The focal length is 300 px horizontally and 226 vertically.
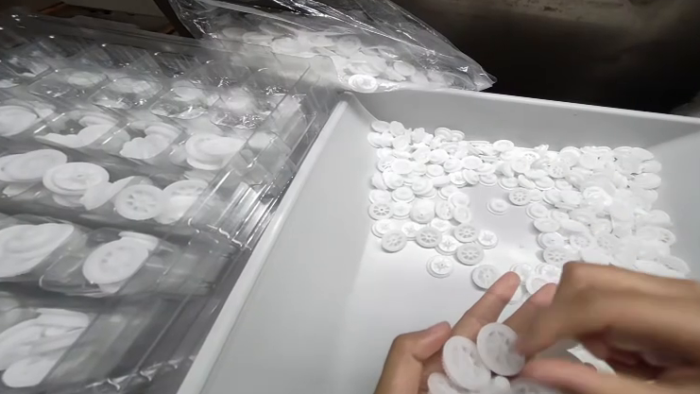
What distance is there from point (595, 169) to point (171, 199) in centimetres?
43.3

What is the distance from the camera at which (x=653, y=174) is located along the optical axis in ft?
1.01

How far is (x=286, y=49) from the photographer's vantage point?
320 mm

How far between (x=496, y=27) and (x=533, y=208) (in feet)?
1.14

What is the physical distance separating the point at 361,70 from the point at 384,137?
0.11m

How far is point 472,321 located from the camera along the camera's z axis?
18.1 cm

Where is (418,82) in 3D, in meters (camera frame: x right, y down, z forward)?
(0.077, -0.178, 0.327)

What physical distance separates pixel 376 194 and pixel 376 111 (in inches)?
5.79

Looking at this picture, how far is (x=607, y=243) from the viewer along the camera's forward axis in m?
0.29

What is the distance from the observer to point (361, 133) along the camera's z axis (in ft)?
1.22

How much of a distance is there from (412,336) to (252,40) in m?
0.38

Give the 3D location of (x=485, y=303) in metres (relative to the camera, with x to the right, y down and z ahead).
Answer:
(0.080, 0.083, 0.183)

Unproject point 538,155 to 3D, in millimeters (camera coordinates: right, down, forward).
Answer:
(247, -67, 354)

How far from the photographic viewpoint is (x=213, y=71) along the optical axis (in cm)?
30.9

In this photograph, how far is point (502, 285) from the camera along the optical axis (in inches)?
7.29

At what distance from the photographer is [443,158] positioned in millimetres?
372

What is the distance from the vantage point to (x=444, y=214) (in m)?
0.34

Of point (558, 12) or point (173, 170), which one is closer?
point (173, 170)

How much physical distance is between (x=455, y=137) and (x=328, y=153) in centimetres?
16.9
